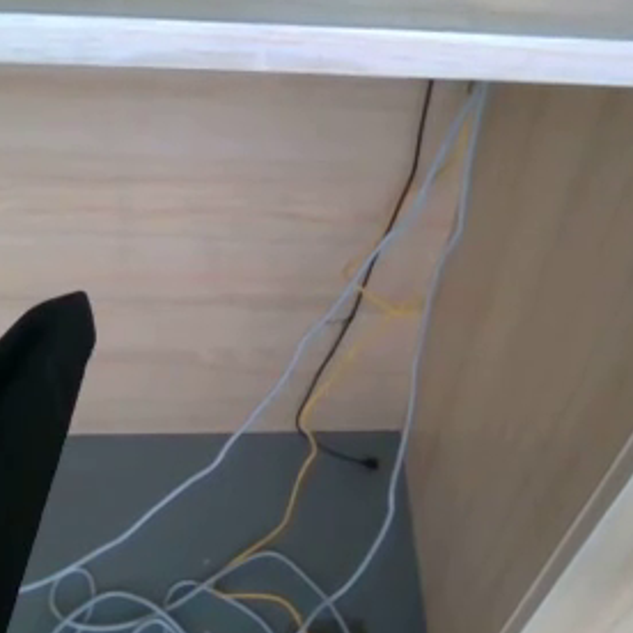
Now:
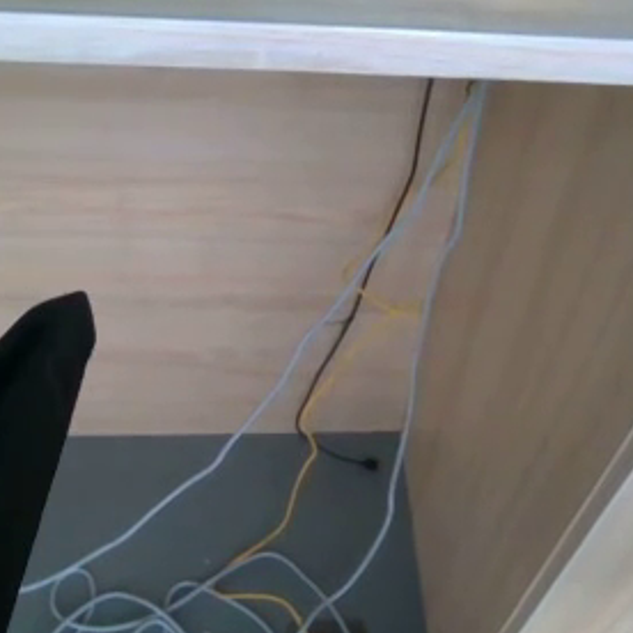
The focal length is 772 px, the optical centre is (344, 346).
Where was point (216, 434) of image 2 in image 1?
[216, 433]
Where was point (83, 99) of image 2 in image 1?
[83, 98]
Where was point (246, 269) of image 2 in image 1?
[246, 268]
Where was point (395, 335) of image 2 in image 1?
[396, 335]
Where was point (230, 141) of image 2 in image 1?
[230, 139]
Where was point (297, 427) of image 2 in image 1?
[297, 426]
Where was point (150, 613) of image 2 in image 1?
[149, 612]
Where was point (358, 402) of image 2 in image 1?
[359, 401]
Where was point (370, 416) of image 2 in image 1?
[371, 415]
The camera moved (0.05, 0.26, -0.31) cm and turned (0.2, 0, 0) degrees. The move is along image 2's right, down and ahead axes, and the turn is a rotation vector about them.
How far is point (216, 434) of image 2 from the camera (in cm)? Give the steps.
Same point in image 1: (216, 433)
Lens distortion: small
Corrected for the turn = (216, 433) rotated by (-0.2, 0, 0) degrees = (216, 436)
Disparity in y = 436 - 434 = 2 px, too small to triangulate
Depth ~ 129.2 cm
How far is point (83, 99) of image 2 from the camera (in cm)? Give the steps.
Same point in image 1: (83, 98)
Lens distortion: small
Corrected for the turn = (83, 98) rotated by (-0.2, 0, 0) degrees = (83, 101)
Disparity in y = 101 - 99 = 2 px, too small to triangulate
Depth ~ 83.0 cm
